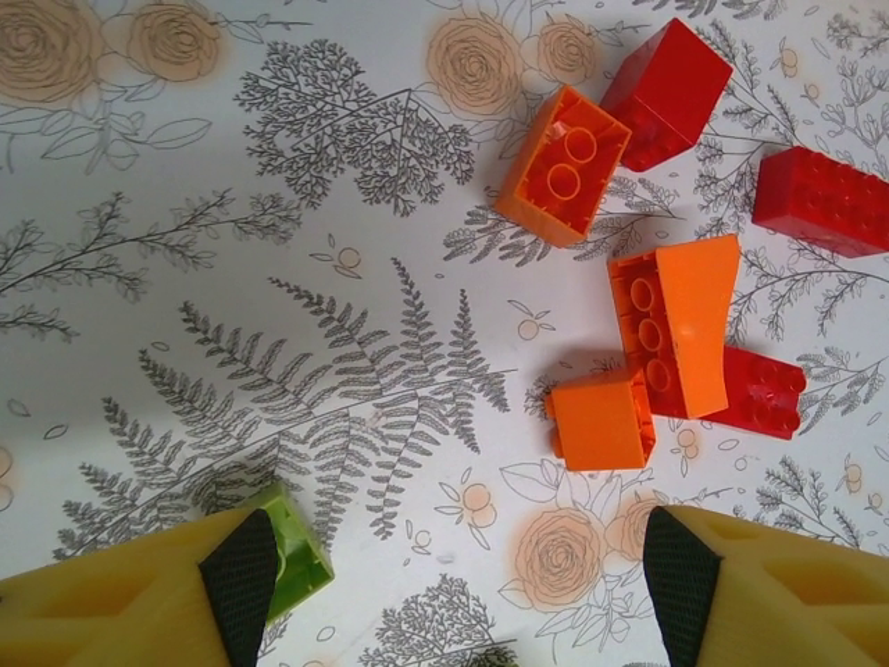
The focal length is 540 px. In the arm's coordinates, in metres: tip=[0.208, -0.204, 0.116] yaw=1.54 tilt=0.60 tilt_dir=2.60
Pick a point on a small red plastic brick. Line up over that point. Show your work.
Small red plastic brick: pixel (816, 200)
Spot straight below the gripper: (364, 450)
Gap right in the picture ≈ 0.192 m
Gap up in the picture ≈ 0.099 m
Picture right, in the arm's axes = (cos(yaw), sin(yaw)) = (cos(1.54), sin(1.54)) = (0.031, 1.000)
Picture up, in the arm's axes = (-sin(yaw), cos(yaw)) = (-1.000, 0.031)
Move = gap right × picture right + gap up × picture up = 0.192 × (0.031, 1.000) + 0.099 × (-1.000, 0.031) = (-0.093, 0.195) m
New position = tip + move = (0.208, -0.204) + (-0.093, 0.195) = (0.115, -0.009) m
Distance to move = √((-0.093)² + 0.195²) = 0.216 m
Already lined up (within 0.02 m)? 0.216 ≥ 0.02, so no
